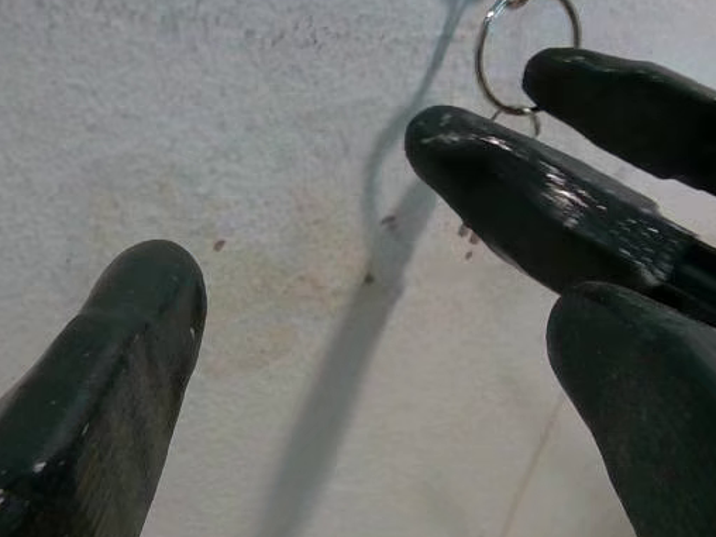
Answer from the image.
For point (88, 454) and point (419, 89), which is farther from the camera? Tell me briefly. Answer: That would be point (419, 89).
what is distance of point (214, 190) to the camera
[cm] Tell me briefly. Answer: I'd estimate 17.6 centimetres.
Need to know the nearer one: point (647, 508) or point (653, 95). Tell me briefly. Answer: Closer: point (647, 508)
closest to cam between point (678, 333) and point (657, 288)? Tell me briefly. Answer: Point (678, 333), I think.
